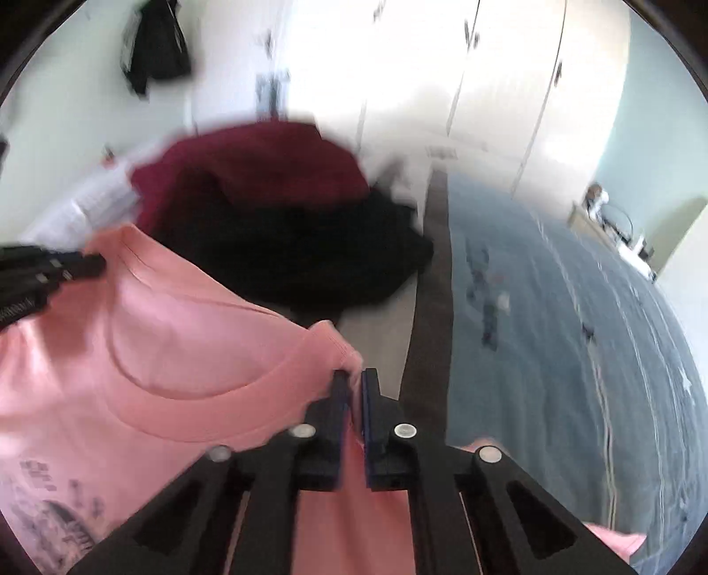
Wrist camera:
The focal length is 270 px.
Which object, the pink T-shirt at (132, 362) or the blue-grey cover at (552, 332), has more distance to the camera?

the blue-grey cover

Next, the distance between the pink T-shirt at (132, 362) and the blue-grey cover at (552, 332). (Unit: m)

0.390 metres

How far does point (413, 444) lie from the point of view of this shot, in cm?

6.8 centimetres

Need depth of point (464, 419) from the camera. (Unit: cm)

17.8 centimetres

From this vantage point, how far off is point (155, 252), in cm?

16.5 centimetres

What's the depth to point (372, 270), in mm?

255 millimetres

